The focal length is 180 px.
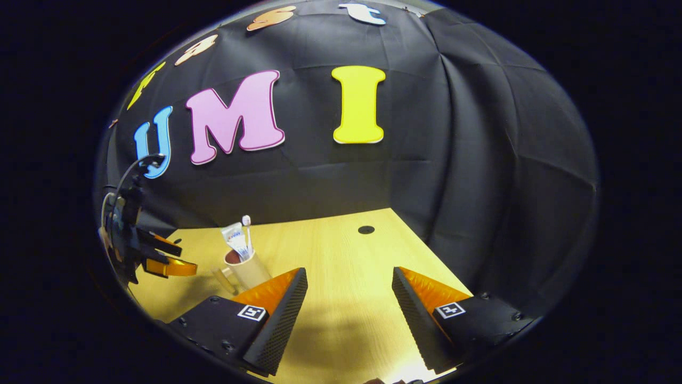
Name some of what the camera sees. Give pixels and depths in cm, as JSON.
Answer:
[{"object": "cup", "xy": [249, 270], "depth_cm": 27.3}, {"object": "toothbrush", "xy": [247, 223], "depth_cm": 30.2}]

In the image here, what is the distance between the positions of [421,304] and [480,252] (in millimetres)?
663

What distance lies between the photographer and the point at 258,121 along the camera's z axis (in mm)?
438

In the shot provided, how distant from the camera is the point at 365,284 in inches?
12.49

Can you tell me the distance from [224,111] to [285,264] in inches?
22.11

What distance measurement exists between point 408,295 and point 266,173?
0.551m

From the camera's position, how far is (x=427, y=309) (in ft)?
0.227

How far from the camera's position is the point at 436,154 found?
0.549 meters

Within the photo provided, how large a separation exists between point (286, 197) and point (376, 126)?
1.337 feet

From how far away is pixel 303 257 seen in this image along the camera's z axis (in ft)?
1.386

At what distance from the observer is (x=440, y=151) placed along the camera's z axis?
540 millimetres

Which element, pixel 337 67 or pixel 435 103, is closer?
pixel 337 67

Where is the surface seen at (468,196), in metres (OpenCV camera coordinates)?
(0.449, -0.001, 0.489)

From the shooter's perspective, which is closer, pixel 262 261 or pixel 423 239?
pixel 262 261

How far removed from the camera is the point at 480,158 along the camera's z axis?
0.423m

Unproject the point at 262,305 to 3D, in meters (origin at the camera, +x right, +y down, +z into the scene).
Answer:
(-0.050, 0.077, 0.078)

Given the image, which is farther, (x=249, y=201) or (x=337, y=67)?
(x=249, y=201)

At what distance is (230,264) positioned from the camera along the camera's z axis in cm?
25.2
